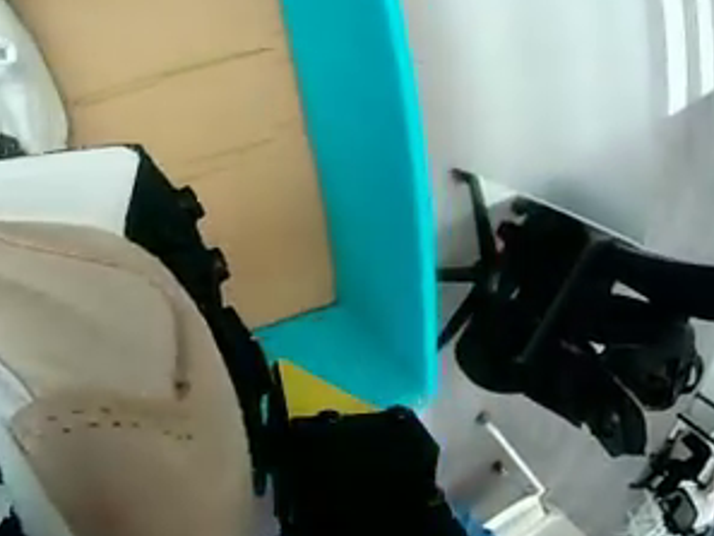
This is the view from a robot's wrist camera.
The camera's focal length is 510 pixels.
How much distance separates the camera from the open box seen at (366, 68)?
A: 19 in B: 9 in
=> B
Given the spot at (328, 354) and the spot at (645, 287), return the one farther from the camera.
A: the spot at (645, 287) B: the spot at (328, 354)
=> A
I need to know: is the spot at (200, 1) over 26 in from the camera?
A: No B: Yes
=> A
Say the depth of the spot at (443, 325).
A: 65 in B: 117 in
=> A
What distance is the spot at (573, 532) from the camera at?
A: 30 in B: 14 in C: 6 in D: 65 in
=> D
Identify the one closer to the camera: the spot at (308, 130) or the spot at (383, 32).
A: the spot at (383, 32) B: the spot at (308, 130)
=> A
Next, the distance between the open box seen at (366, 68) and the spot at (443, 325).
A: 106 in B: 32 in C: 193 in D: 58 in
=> D
